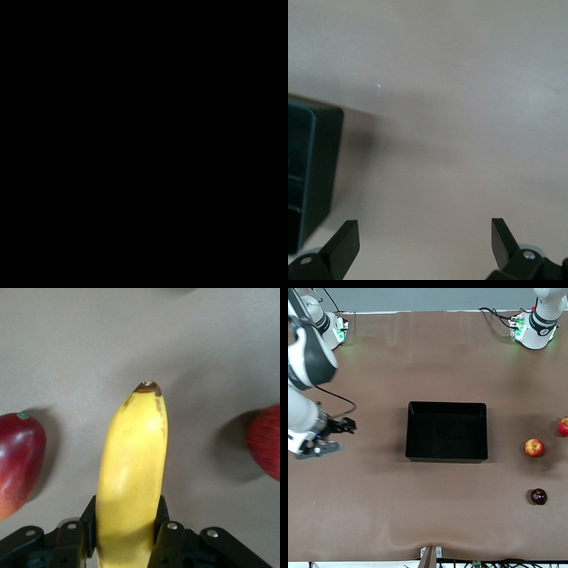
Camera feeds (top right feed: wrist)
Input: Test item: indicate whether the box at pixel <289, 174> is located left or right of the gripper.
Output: Left
